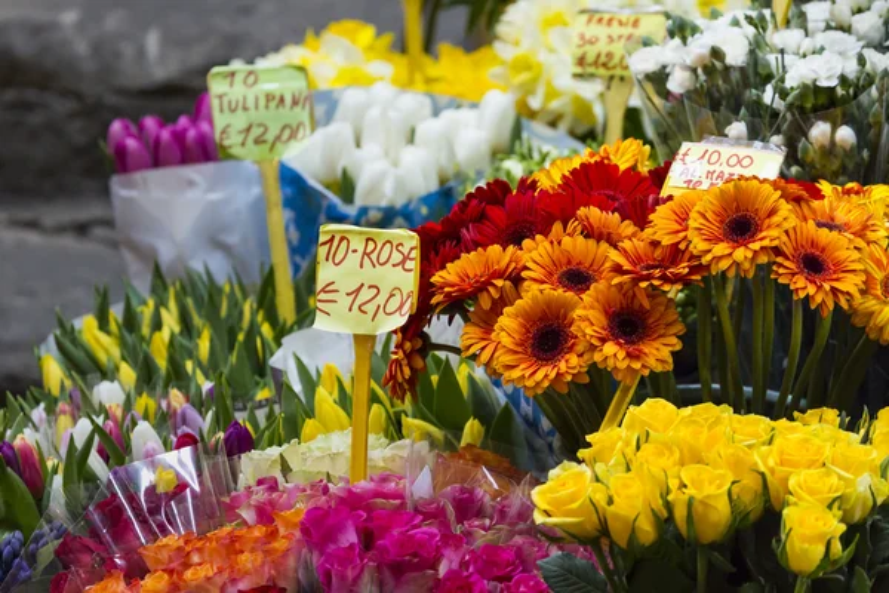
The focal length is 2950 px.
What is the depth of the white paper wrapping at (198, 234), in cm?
432.3
